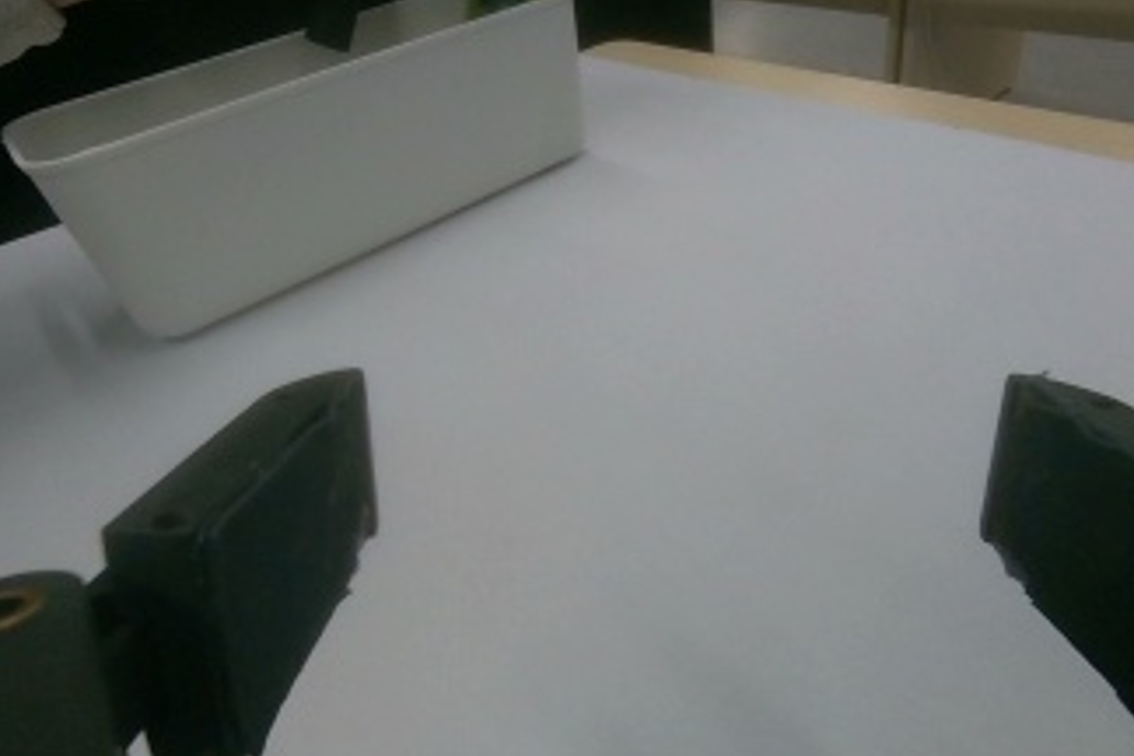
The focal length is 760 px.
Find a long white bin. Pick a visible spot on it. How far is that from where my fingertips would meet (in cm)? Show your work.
Where the fingertips would meet: at (667, 401), depth ≈ 11.2 cm
Long white bin: at (250, 166), depth ≈ 33.8 cm
Ahead = object depth - fingertip depth = 33.8 - 11.2 = 22.6 cm
Right of the fingertips ≈ -16.8 cm
Down from the fingertips ≈ -9.1 cm
Distance = sqrt(ahead^2 + right^2 + down^2) = sqrt(22.6^2 + (-16.8)^2 + (-9.1)^2) = 29.6 cm
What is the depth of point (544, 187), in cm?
43.4
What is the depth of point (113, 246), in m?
0.320
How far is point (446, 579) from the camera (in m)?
0.230
